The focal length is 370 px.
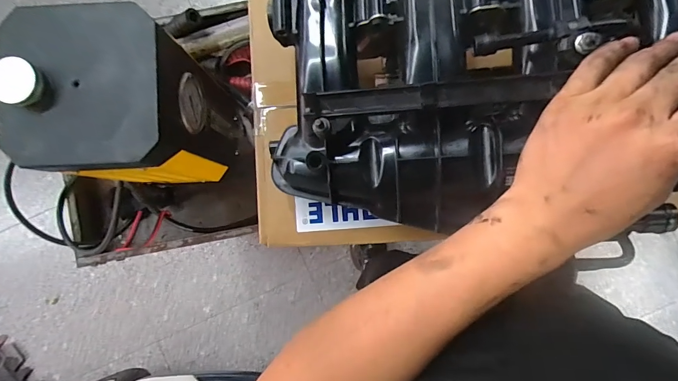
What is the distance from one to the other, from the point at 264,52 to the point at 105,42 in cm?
14.7

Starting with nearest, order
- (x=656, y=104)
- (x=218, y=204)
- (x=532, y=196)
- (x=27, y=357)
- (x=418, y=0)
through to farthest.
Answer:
1. (x=656, y=104)
2. (x=532, y=196)
3. (x=418, y=0)
4. (x=218, y=204)
5. (x=27, y=357)

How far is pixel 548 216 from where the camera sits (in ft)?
0.810

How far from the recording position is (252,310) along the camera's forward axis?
1.281m

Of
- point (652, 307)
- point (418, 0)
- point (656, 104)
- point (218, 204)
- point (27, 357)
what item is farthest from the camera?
point (652, 307)

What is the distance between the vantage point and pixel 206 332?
1.267 m

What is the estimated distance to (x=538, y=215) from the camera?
0.250 metres

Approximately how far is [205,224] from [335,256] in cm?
77.2

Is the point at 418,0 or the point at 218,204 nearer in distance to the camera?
the point at 418,0

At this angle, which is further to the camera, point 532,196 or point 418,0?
point 418,0

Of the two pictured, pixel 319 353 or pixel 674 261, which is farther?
pixel 674 261

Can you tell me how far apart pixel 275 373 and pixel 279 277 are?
1.043 meters

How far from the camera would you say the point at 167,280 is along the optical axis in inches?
49.17

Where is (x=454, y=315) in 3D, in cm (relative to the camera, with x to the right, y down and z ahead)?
(7.9, 8.6, 25.9)

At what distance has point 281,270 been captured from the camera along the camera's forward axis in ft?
4.243

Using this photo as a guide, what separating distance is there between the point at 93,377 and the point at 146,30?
1.319 m

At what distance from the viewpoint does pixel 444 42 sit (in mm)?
293

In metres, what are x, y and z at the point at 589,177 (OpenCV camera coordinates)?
(0.149, -0.008, 0.229)

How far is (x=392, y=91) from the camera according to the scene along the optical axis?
0.277 meters

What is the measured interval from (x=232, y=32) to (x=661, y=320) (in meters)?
1.627

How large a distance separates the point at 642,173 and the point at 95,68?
15.91 inches

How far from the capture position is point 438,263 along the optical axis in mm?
271

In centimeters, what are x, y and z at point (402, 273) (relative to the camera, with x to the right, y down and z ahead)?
(4.7, 6.3, 28.3)
